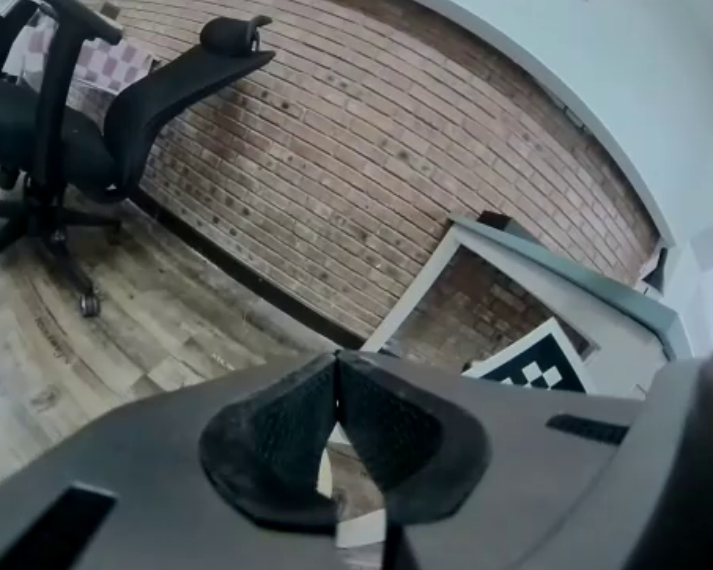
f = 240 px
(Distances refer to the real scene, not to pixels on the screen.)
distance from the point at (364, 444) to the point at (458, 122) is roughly 100.2 centimeters
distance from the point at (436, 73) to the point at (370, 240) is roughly 71.5 centimeters
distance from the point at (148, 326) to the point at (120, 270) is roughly 27.7 centimeters
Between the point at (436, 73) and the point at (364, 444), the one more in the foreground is the point at (364, 444).
